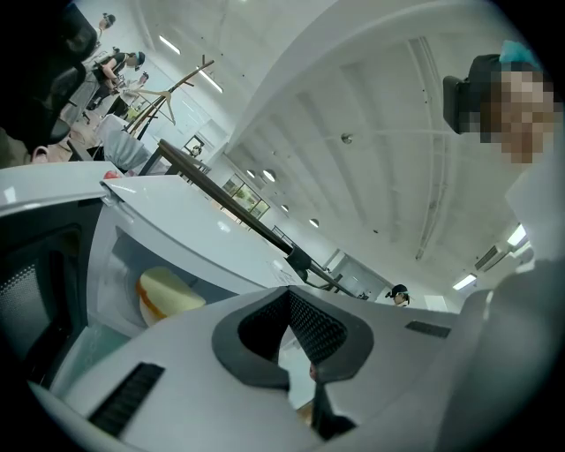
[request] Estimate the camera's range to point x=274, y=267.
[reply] 30.0 cm
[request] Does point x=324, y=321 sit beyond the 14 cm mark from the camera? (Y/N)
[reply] N
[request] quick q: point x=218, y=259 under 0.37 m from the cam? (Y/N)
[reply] Y
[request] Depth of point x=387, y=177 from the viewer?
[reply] 229.1 cm
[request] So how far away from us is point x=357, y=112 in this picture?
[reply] 169.8 cm
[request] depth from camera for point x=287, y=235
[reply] 639.3 cm
